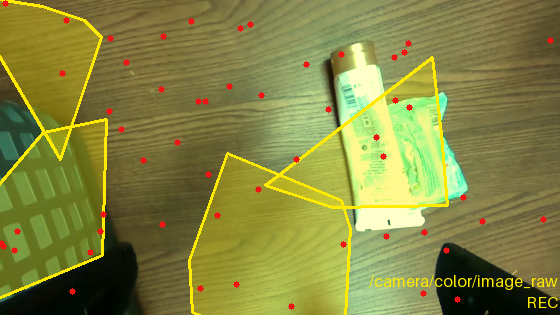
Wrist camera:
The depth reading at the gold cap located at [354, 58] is 29.3 centimeters.
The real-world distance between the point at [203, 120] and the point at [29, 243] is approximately 19.3 centimeters.
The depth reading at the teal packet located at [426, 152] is 31.8 centimeters.
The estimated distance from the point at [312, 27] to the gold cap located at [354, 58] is 7.5 centimeters.
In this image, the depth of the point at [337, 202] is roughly 35.0 centimeters.
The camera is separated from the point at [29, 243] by 19.7 centimeters.
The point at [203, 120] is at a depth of 33.7 centimeters.
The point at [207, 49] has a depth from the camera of 33.1 centimeters.
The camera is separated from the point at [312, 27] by 33.2 centimeters.
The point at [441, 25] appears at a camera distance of 33.6 centimeters.
